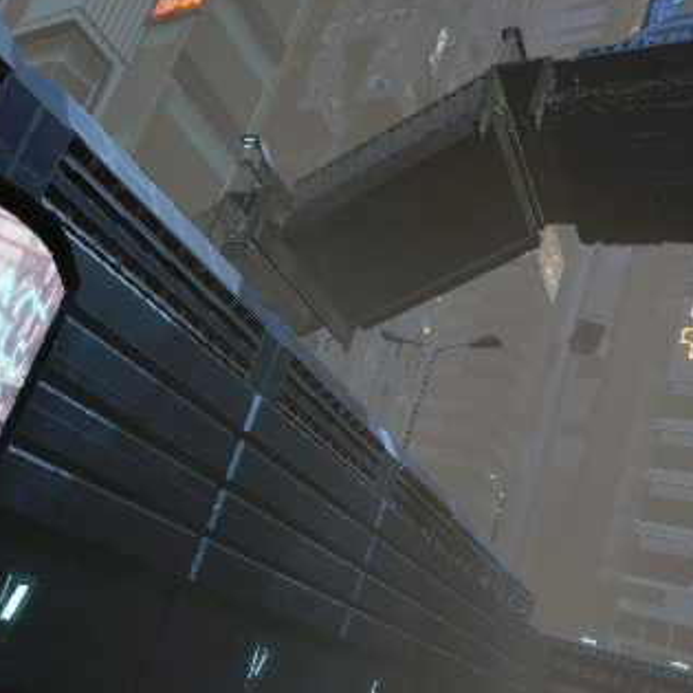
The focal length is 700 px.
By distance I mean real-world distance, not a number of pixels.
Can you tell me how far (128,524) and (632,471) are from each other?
78113 mm

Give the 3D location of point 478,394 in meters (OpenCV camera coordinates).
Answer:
(12.93, 5.13, 69.64)

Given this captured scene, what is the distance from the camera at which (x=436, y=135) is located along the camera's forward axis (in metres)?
18.2

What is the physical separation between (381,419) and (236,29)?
933 inches

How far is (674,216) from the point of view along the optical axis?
1797 cm

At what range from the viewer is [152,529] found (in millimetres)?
10745

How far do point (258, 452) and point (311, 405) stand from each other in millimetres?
2212

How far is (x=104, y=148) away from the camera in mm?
10861

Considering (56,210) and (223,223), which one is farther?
(223,223)

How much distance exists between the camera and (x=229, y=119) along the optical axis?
37.1 m

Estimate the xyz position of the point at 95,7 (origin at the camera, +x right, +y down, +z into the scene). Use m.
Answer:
(-11.04, -14.46, 33.66)

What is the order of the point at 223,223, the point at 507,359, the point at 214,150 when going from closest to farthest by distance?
the point at 223,223 < the point at 214,150 < the point at 507,359

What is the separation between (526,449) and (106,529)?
68.6 meters

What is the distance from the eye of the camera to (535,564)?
73325 mm

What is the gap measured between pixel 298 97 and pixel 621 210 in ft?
129

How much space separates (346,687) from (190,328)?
34.2 feet

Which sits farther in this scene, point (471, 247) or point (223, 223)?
point (471, 247)

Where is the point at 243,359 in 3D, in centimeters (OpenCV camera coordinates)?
(-196, 32, 1340)

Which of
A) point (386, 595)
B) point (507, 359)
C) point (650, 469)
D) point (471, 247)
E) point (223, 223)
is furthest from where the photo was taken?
point (650, 469)

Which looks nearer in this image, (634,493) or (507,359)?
(507,359)

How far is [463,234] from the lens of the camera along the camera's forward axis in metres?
20.2

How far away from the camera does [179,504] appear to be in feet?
36.8

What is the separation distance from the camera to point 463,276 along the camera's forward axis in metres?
21.7
